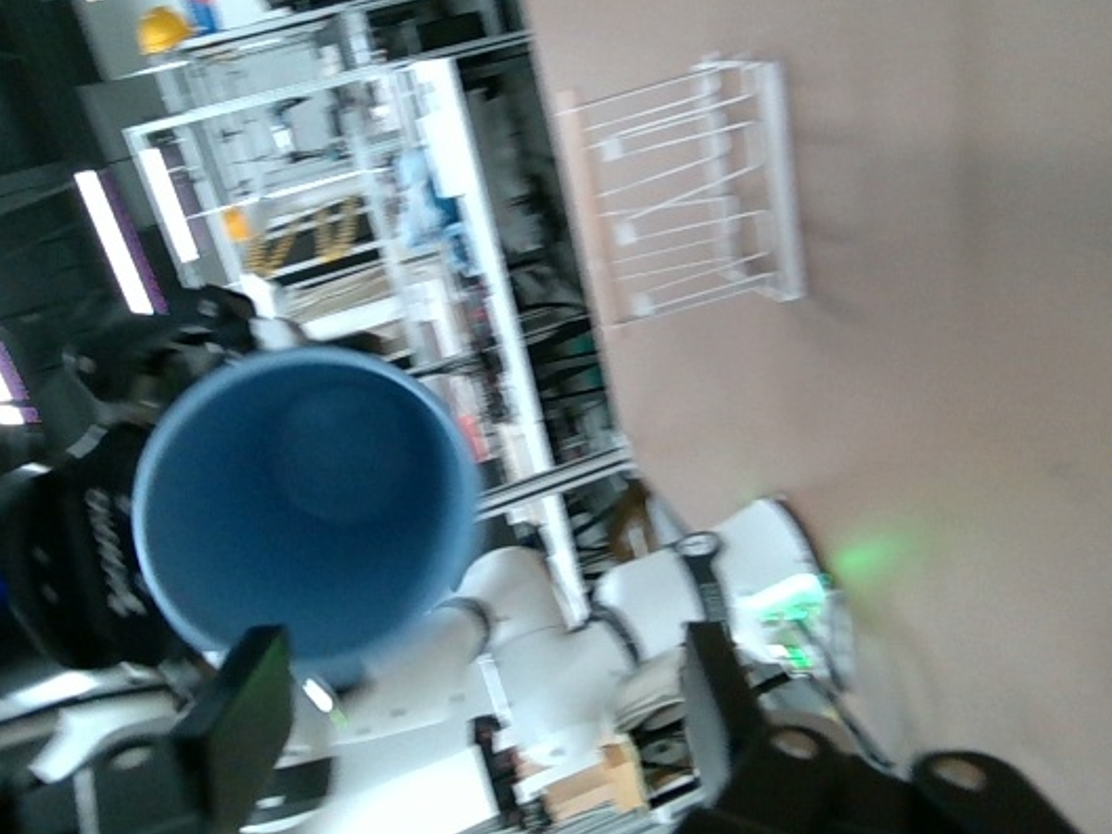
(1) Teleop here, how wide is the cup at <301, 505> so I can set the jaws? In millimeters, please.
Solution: About 78 millimeters
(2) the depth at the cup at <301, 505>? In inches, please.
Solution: About 8.6 inches
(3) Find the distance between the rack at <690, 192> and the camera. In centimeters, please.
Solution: About 98.7 centimeters
